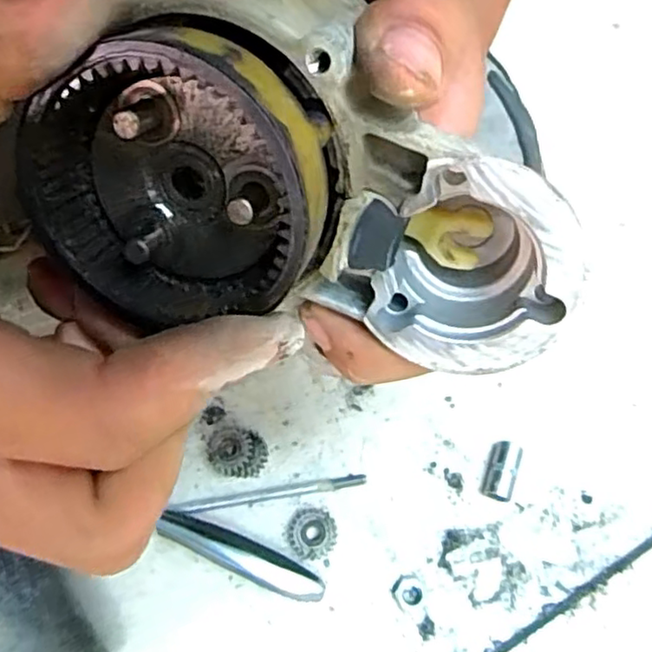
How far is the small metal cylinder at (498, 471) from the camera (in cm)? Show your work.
Endpoints: (510, 441), (494, 499)
Real span ≈ 2.7 cm
Span in pixels = √((510 − 494)² + (499 − 441)²) = 60 px
Focal length ≈ 650 px
Depth = focal length × real span ÷ span in pixels = 650 × 2.7 ÷ 60 = 29.3 cm
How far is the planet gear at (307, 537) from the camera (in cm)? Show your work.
Endpoints: (311, 507), (311, 561)
Real span ≈ 2.4 cm
Span in pixels = 561 − 507 = 54 px
Depth = focal length × real span ÷ span in pixels = 650 × 2.4 ÷ 54 = 28.9 cm
